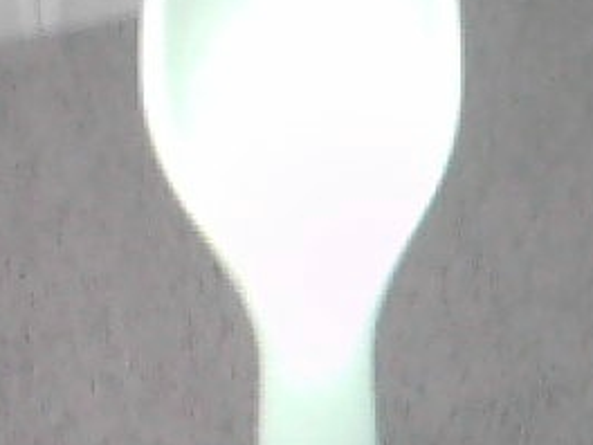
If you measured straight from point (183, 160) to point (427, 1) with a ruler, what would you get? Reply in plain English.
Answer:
That's roughly 1.4in.
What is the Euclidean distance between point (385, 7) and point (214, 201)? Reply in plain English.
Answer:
About 1.3in apart.
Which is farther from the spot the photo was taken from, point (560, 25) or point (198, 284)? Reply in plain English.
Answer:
Point (560, 25) sits farther back.
